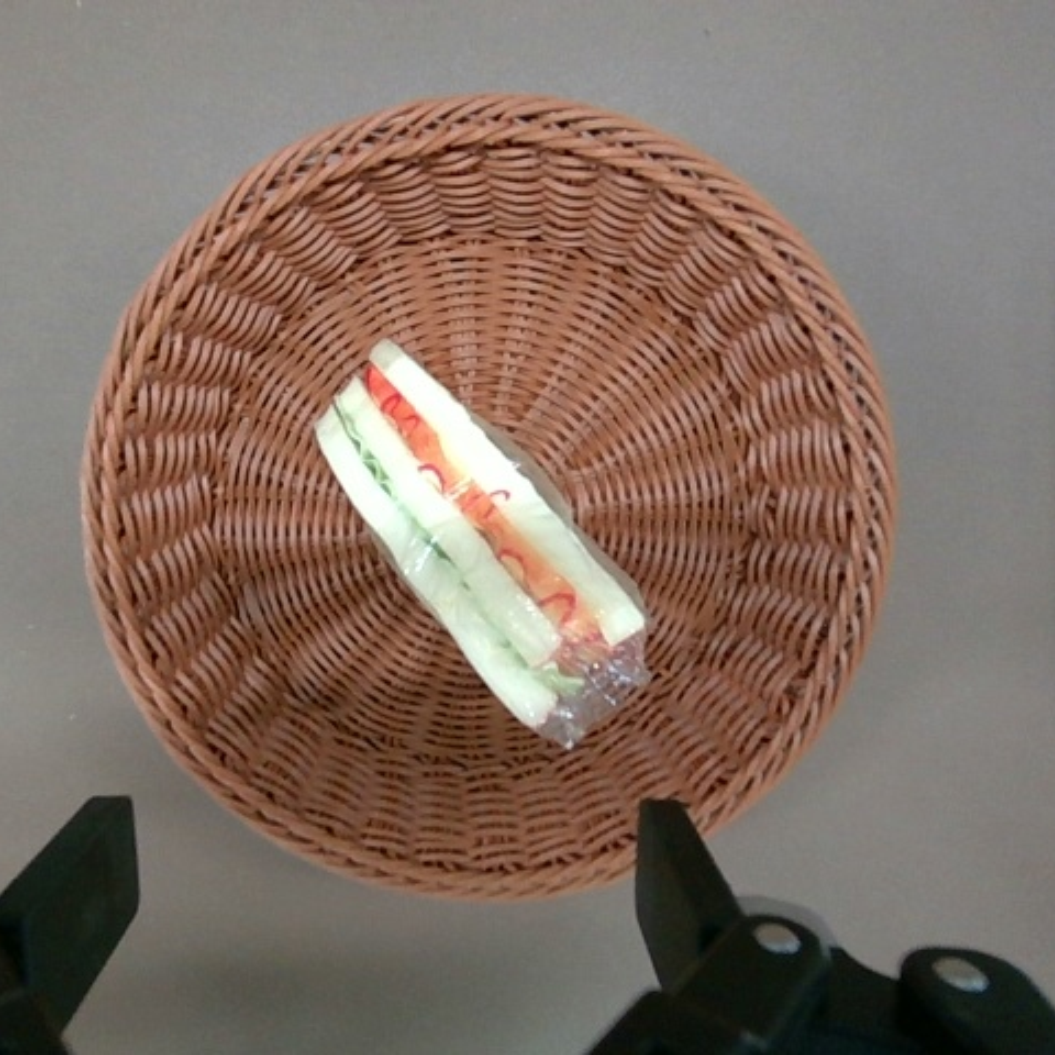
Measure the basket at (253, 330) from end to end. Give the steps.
Actual size ≈ 28.8 cm
Edges: (82, 497), (893, 497)
Size in pixels = 893 - 82 = 811 px
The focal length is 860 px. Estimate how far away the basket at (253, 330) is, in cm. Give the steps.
Depth = focal length * actual size / size in pixels = 860 * 28.8 / 811 = 30.5 cm
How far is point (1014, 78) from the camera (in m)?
0.33
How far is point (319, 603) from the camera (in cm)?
35.1
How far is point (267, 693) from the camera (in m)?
0.35
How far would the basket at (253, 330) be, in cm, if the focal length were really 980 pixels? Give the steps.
Depth = focal length * actual size / size in pixels = 980 * 28.8 / 811 = 34.8 cm
